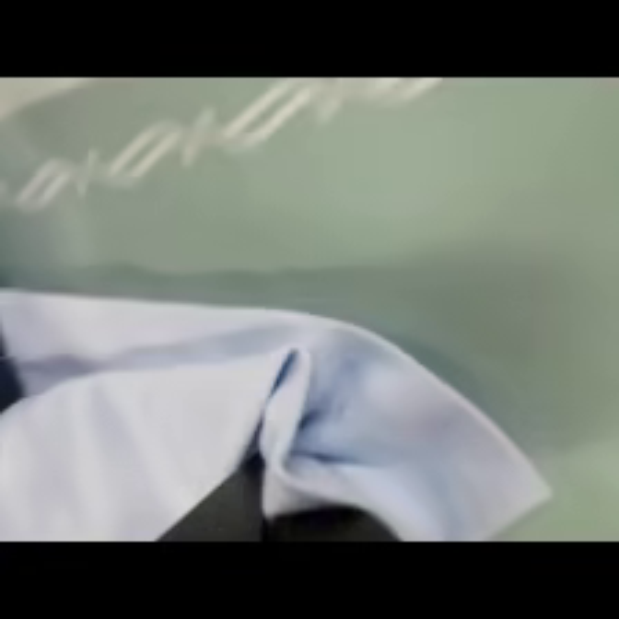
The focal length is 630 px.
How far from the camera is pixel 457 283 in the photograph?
0.456ft

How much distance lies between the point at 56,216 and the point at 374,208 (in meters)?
0.10

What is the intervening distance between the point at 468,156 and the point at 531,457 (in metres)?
0.07

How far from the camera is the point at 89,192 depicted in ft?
0.58

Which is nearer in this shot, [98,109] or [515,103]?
[515,103]

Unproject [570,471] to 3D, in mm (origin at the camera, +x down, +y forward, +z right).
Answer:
(29, 145, 69)

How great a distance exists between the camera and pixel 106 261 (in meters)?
0.18

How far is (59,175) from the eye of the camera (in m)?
0.18

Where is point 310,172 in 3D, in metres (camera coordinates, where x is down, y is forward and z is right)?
(-0.039, 0.145, 0.010)

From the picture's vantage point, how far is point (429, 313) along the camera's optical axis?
0.477ft

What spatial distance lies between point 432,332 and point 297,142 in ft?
0.18

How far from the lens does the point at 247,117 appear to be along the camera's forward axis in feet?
0.48

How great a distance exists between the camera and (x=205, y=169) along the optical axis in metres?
0.16

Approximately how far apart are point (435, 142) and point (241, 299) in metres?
0.06

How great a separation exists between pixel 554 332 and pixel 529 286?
0.01 metres

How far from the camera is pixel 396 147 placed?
0.439 ft

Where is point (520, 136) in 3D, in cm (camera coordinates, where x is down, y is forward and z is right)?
(-3.9, 11.9, 4.7)

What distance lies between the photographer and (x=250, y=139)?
149 mm

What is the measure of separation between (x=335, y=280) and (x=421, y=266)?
0.070ft

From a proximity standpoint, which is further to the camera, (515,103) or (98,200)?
(98,200)
